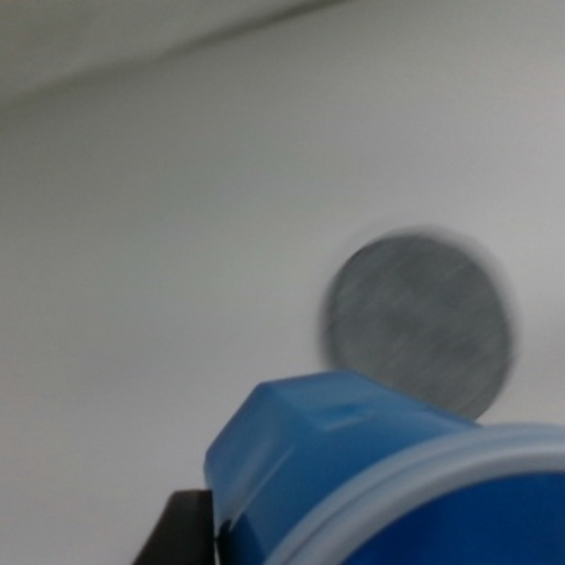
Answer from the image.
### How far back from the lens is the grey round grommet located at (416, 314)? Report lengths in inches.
About 12.1 inches.

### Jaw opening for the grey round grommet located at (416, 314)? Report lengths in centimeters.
About 8.5 centimeters.

